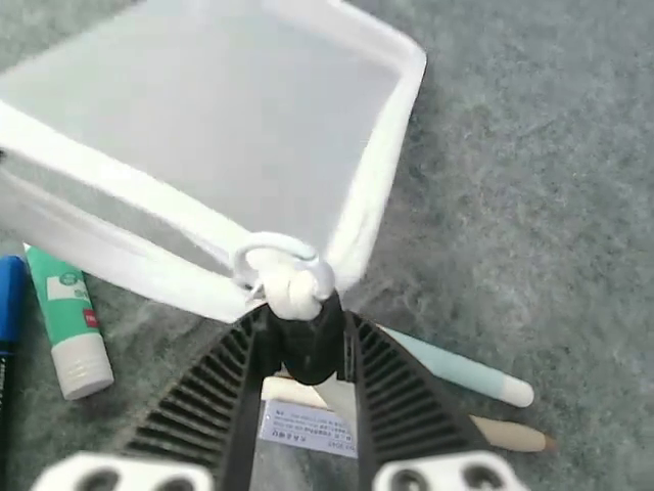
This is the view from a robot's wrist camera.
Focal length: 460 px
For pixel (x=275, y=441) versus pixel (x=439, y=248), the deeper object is pixel (x=439, y=248).
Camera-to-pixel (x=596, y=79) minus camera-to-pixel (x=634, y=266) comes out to 4.3 cm.
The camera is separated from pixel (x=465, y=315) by 22.3 cm.
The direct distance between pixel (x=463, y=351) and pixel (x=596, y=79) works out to 18.9 cm.
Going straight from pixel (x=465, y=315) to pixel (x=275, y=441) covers 10.5 cm.
